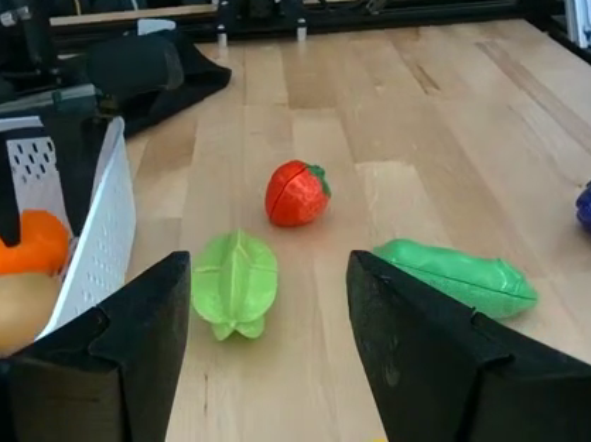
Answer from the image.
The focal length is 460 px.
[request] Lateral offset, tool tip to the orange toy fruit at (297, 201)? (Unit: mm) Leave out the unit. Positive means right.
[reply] 35
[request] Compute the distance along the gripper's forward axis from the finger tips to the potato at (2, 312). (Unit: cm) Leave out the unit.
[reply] 10.9
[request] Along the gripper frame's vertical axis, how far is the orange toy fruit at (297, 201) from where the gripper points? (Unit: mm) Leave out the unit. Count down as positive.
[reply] 57
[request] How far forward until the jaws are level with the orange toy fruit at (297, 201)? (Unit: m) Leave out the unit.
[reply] 0.196
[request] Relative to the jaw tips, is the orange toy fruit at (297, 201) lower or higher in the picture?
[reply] Higher
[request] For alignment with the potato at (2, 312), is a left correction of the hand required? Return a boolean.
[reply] True
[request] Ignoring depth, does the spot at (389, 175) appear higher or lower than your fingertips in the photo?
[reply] Higher
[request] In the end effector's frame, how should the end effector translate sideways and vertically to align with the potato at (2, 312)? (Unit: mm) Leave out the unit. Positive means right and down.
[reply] [-132, 87]
